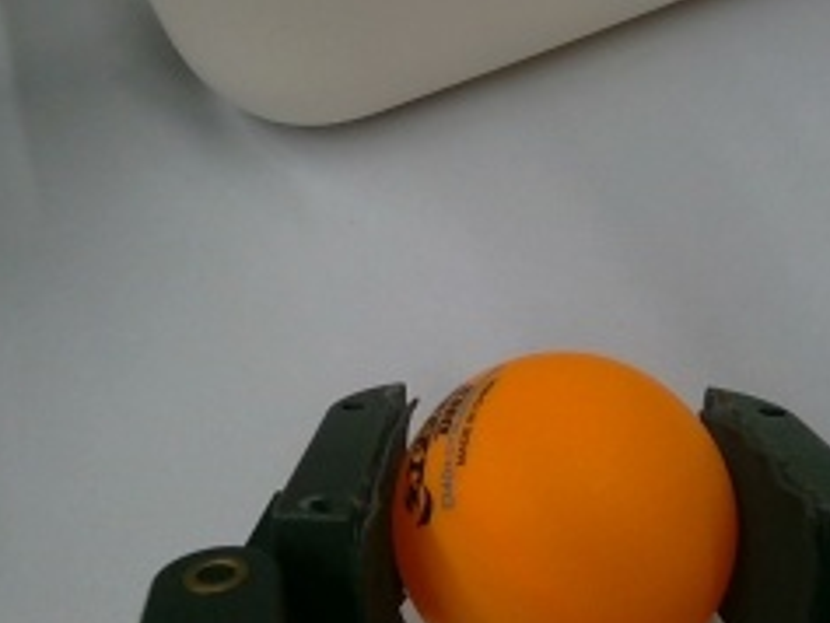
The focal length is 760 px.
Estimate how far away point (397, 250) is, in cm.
15.6
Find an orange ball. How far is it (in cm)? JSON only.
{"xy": [565, 512], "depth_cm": 6.4}
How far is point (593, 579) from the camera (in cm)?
6.4
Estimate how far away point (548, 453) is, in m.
0.066
